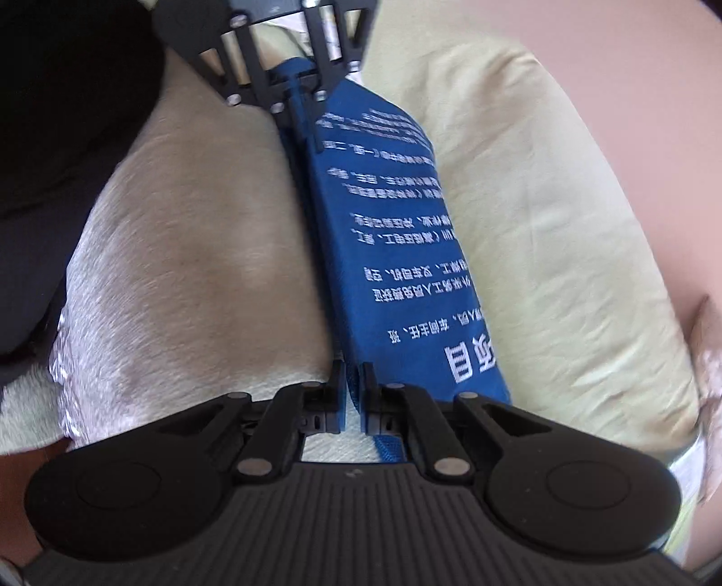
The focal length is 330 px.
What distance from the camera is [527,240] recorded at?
58.5 centimetres

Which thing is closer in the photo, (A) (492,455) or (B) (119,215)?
(A) (492,455)

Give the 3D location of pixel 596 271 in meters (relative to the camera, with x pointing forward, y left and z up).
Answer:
(0.544, -0.474, 0.049)

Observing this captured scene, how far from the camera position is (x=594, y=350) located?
54.8 centimetres

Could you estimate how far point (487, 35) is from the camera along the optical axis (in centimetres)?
64.7

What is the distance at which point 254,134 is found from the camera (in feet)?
0.627

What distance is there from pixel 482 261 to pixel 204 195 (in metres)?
0.562

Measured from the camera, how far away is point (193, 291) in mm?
135

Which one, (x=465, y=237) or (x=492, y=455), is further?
(x=465, y=237)

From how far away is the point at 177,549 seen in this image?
3.4 centimetres

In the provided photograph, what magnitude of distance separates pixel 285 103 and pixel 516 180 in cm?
55.2

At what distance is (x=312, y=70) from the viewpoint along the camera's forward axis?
0.589 feet

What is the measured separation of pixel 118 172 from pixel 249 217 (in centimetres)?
8.0

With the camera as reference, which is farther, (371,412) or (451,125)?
(451,125)

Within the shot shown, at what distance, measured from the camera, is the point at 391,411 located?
0.098m

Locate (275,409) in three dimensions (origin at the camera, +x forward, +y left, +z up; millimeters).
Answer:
(82, 20, -29)
